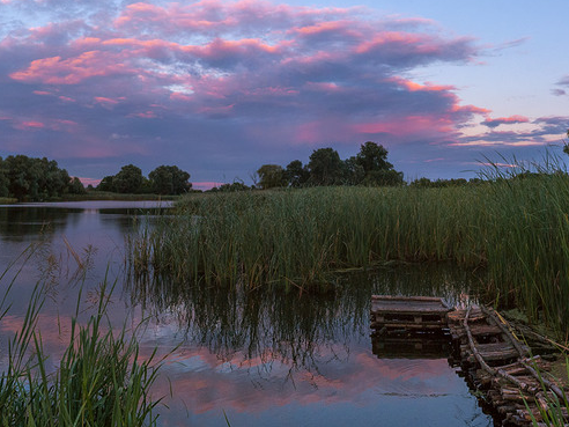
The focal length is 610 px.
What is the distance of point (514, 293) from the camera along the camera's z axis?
9302 millimetres

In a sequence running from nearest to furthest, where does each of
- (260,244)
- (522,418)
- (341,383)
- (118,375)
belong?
(118,375) < (522,418) < (341,383) < (260,244)

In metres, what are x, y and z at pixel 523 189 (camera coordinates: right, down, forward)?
(3.42, -0.33, 8.95)

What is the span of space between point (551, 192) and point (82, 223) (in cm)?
2417

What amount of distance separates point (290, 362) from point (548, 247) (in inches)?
132

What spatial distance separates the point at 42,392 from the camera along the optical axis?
3386 mm

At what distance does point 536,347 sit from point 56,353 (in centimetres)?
543

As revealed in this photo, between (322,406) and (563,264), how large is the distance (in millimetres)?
3428

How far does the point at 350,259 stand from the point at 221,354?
660cm

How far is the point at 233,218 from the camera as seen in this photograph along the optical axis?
1234 centimetres

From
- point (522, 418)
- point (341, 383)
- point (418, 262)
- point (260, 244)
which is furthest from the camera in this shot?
point (418, 262)

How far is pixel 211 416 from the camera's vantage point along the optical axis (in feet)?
17.2

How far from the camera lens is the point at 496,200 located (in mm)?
9621

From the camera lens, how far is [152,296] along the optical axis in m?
10.7

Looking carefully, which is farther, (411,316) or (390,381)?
(411,316)

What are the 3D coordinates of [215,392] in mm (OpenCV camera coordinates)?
(-681, 1770, 5896)

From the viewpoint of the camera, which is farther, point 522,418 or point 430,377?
point 430,377

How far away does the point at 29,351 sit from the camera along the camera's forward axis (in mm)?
6085

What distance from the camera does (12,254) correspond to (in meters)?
15.3

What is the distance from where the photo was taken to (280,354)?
731 centimetres

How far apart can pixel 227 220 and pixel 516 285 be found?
5.77 metres

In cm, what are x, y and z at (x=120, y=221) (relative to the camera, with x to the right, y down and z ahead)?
(-857, 46, 3149)

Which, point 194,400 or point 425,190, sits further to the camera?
point 425,190
